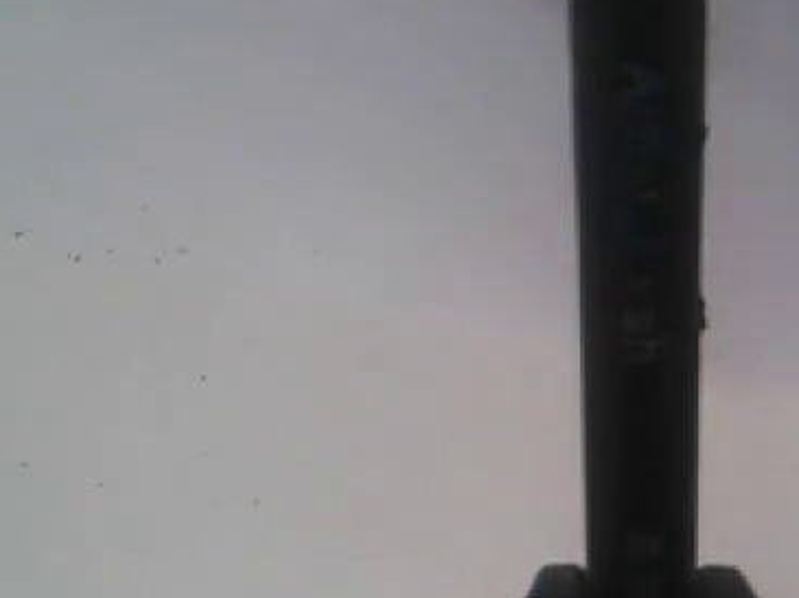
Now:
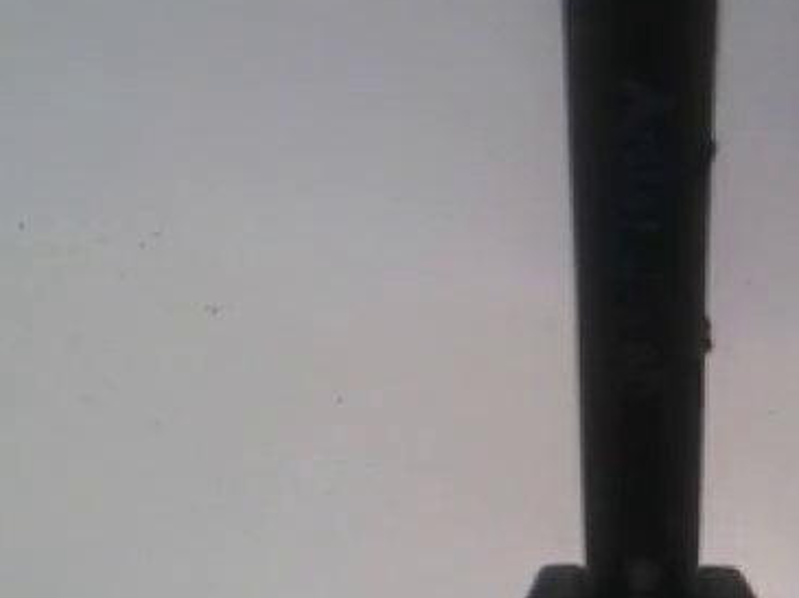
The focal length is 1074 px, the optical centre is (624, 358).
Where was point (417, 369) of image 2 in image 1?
[309, 356]
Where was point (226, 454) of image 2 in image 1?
[56, 439]
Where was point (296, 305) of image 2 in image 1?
[186, 276]
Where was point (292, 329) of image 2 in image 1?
[174, 302]
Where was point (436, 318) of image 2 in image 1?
[344, 303]
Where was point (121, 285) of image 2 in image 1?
out of view
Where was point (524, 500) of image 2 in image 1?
[397, 509]
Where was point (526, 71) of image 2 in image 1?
[496, 60]
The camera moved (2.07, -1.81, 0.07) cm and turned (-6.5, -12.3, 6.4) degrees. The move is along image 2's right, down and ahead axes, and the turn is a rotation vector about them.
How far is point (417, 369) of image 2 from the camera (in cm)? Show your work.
Same point in image 1: (309, 356)
Lens distortion: small
With the camera's turn undone = (309, 356) rotated by (6.5, 12.3, -6.4) degrees = (542, 257)
Shift in x = 542 - 417 = 125 px
Pixels from centre = 542 - 624 = -82 px
Depth = (focal length × move right - pixels from centre × move ahead) / shift = (1074 × 2.07 - (-82) × 0.07) / 125 = (2223.18 - (-5.74)) / 125 = 2228.92 / 125 = 17.8 cm
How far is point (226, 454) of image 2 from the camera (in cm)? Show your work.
Same point in image 1: (56, 439)
Lens distortion: small
With the camera's turn undone = (56, 439) rotated by (6.5, 12.3, -6.4) degrees = (331, 360)
Shift in x = 331 - 226 = 105 px
Pixels from centre = 331 - 624 = -293 px
Depth = (focal length × move right - pixels from centre × move ahead) / shift = (1074 × 2.07 - (-293) × 0.07) / 105 = (2223.18 - (-20.51)) / 105 = 2243.69 / 105 = 21.4 cm
